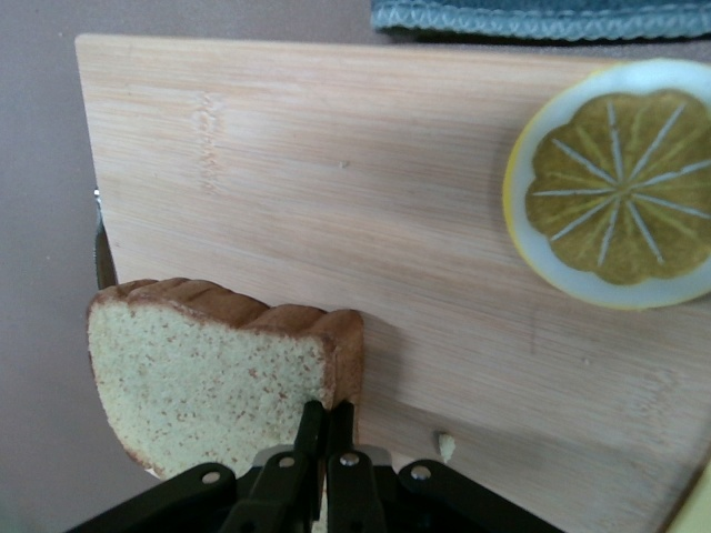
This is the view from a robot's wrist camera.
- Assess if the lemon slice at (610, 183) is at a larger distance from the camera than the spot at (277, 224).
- no
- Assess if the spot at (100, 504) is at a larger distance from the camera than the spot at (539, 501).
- yes
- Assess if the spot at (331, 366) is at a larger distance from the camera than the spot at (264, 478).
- yes
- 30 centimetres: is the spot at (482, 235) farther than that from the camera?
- no
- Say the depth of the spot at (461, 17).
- 11.2 centimetres
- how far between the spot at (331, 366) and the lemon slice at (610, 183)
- 9.6 centimetres
